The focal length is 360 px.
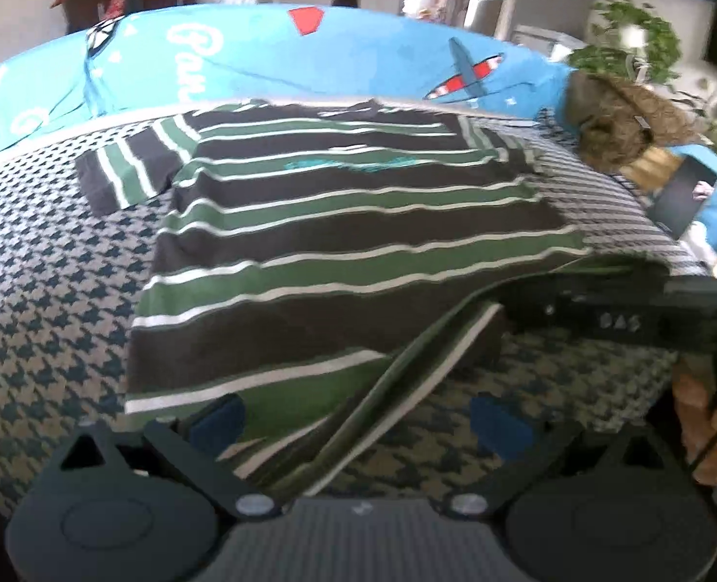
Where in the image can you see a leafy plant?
(663,45)

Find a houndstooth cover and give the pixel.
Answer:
(47,288)

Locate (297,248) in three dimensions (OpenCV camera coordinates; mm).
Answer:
(-41, -29, 242)

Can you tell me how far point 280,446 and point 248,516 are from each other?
9.8 cm

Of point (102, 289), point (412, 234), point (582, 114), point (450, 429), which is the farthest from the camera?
point (582, 114)

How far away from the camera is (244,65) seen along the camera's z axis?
454 millimetres

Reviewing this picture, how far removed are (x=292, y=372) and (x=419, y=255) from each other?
5.23 inches

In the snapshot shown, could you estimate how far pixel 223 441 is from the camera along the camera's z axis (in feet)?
0.37

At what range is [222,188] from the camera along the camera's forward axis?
29.5 centimetres

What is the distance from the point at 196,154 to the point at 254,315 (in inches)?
9.27

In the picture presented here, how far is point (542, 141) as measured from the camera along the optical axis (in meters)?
0.57

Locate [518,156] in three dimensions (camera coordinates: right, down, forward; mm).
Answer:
(209, -180, 421)

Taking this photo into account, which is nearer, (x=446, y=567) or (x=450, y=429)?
(x=446, y=567)

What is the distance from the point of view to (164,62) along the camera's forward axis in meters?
0.40

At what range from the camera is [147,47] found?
1.247 ft

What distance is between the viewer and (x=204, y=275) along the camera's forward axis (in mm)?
208

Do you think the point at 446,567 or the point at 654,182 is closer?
the point at 446,567

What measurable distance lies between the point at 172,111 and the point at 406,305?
0.46 metres

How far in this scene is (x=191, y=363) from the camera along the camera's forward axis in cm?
16.5
